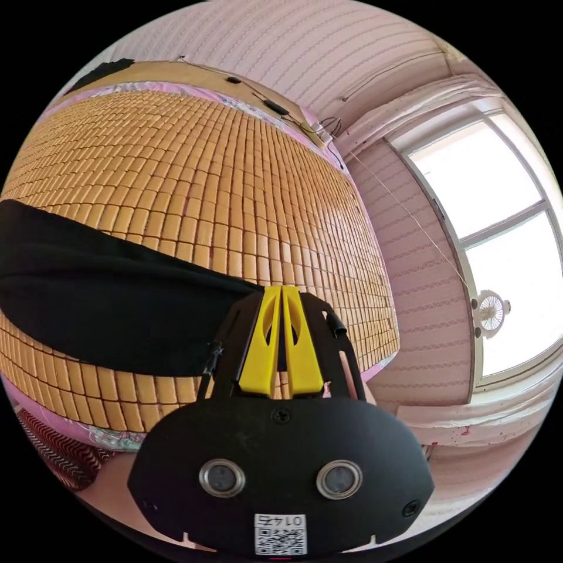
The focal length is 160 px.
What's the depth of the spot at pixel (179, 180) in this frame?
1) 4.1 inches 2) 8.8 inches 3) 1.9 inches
2

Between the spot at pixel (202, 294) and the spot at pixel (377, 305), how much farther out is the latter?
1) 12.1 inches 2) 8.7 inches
1

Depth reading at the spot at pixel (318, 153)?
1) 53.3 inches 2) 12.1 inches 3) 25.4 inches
3

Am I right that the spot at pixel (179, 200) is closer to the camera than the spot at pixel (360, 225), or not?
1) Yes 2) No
1

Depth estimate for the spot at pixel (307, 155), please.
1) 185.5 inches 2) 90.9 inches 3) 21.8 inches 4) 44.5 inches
3

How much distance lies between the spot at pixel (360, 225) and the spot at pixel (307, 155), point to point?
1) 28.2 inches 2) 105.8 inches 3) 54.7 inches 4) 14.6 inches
4

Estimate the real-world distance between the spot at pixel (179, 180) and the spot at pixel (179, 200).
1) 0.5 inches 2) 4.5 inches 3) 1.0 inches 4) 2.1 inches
4

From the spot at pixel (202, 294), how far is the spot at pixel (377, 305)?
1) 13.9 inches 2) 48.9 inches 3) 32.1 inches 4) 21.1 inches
4

